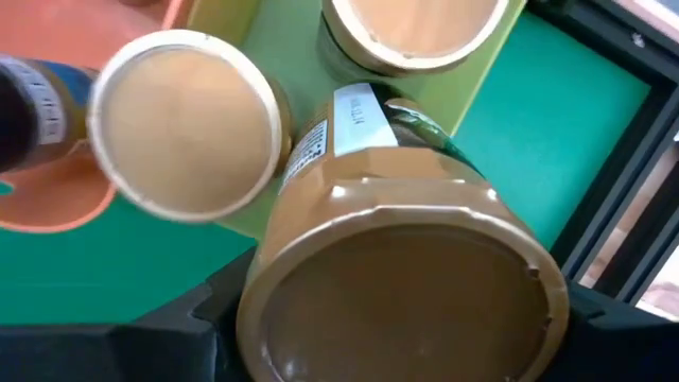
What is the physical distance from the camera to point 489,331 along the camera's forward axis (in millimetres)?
67

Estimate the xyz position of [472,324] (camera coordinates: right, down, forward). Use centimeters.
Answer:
(2.5, 2.6, 6.7)

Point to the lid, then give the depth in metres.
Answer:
(319,232), 0.056 metres

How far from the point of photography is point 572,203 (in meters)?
0.246

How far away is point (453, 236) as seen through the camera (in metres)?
0.059

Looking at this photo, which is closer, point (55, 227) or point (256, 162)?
point (256, 162)

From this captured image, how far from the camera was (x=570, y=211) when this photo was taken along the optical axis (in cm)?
24.8

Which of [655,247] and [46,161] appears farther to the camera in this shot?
[655,247]

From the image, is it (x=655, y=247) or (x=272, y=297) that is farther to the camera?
(x=655, y=247)

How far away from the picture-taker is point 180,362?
5.0cm

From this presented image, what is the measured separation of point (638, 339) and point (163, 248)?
0.803ft

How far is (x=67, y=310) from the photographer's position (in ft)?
0.767

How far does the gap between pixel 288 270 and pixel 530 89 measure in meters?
0.229

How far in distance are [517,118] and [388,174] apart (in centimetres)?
20.1

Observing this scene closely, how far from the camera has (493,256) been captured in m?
0.060

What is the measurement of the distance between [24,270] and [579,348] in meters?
0.304

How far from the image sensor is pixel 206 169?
0.109 metres

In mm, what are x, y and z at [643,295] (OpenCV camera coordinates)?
(225, 77, 256)
